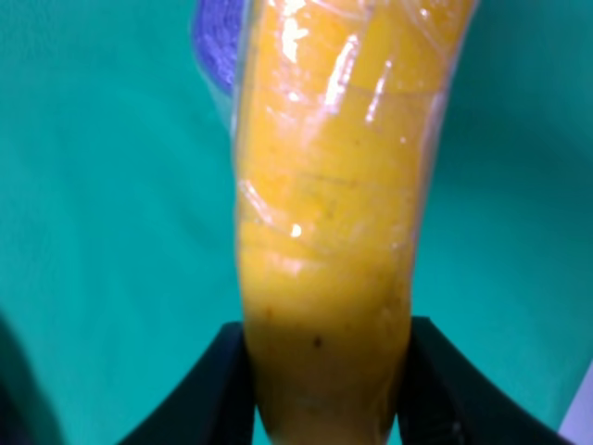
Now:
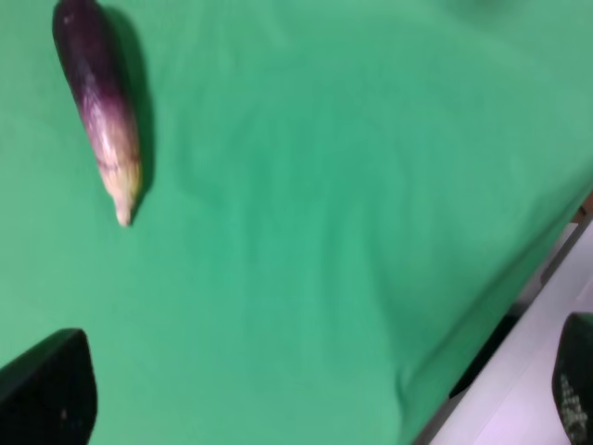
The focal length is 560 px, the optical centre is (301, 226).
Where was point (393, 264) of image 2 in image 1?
out of view
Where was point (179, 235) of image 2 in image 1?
out of view
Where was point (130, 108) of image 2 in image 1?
out of view
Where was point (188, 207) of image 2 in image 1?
out of view
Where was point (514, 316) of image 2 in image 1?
out of view
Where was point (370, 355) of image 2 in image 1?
out of view
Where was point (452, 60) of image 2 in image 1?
[422, 232]
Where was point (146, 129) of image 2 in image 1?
out of view
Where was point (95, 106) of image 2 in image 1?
out of view
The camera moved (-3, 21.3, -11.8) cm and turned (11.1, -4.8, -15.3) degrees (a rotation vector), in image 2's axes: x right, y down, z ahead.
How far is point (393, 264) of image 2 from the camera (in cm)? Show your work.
Match in image 1: out of view, so can't triangulate
Estimated depth ≈ 39.5 cm
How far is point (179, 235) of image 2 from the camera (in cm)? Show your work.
Match in image 1: out of view, so can't triangulate
Estimated depth ≈ 39.5 cm
